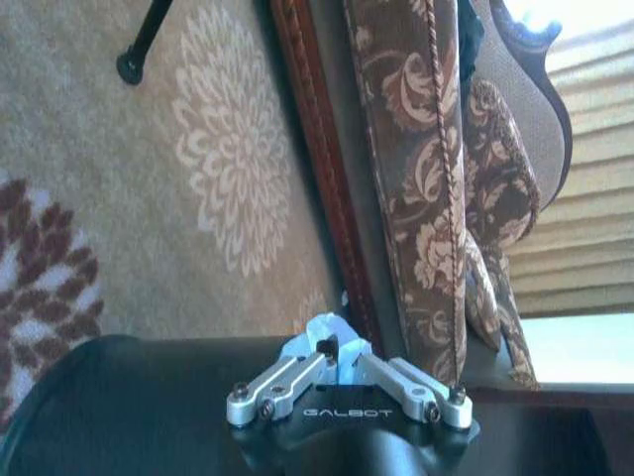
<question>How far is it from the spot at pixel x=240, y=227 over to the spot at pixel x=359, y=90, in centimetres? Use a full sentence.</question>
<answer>Going straight from the spot at pixel x=240, y=227 to the spot at pixel x=359, y=90 covers 35.4cm.</answer>
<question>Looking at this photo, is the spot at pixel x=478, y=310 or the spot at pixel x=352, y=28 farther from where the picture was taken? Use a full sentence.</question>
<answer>Out of the spot at pixel x=478, y=310 and the spot at pixel x=352, y=28, the one further from the camera is the spot at pixel x=478, y=310.</answer>
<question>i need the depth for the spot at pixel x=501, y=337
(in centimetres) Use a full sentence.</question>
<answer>The spot at pixel x=501, y=337 is at a depth of 133.9cm.</answer>
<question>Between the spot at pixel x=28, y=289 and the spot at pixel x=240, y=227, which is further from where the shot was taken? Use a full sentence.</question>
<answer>Between the spot at pixel x=28, y=289 and the spot at pixel x=240, y=227, the one that lies farther from the camera is the spot at pixel x=240, y=227.</answer>
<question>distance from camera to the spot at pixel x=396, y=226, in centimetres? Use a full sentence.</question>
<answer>The depth of the spot at pixel x=396, y=226 is 86.4cm.</answer>
